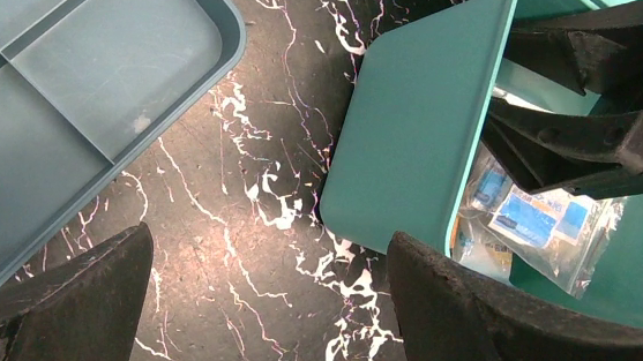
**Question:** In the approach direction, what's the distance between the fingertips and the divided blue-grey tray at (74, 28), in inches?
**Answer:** roughly 5.3 inches

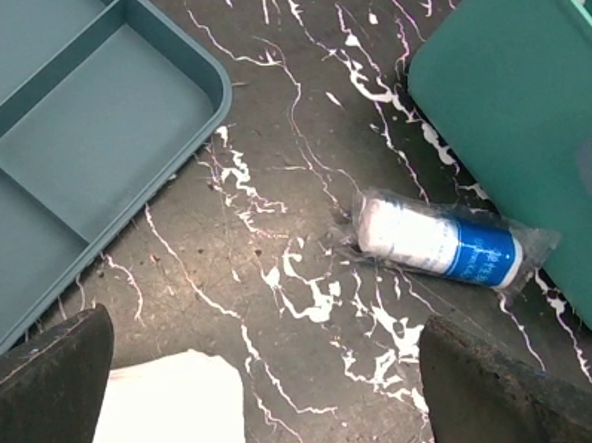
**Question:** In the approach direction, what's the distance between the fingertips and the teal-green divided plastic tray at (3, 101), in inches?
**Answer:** roughly 5.5 inches

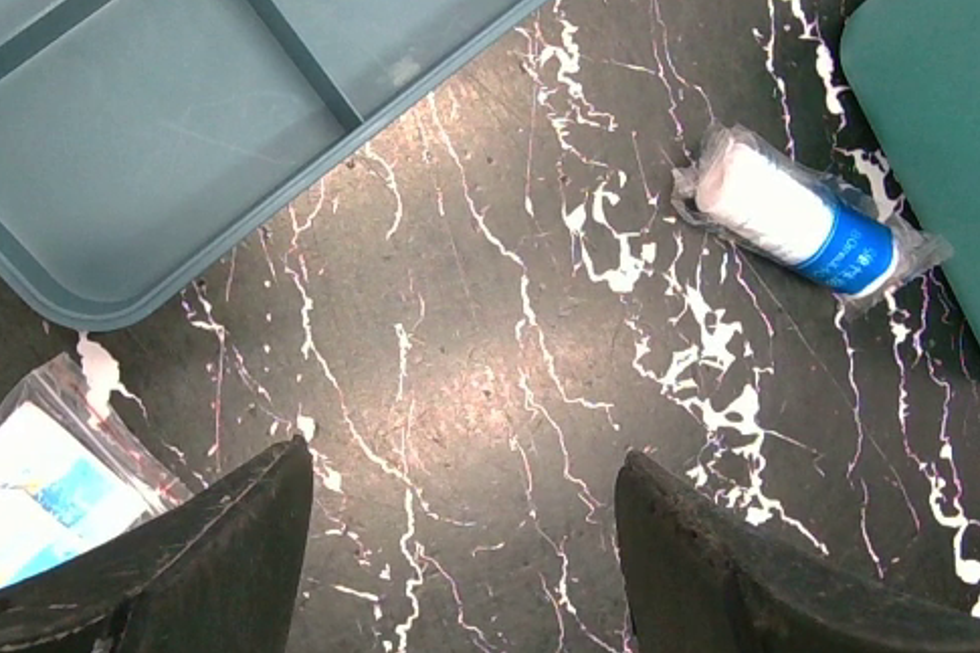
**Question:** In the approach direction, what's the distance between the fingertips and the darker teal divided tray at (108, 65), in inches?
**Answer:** roughly 5.5 inches

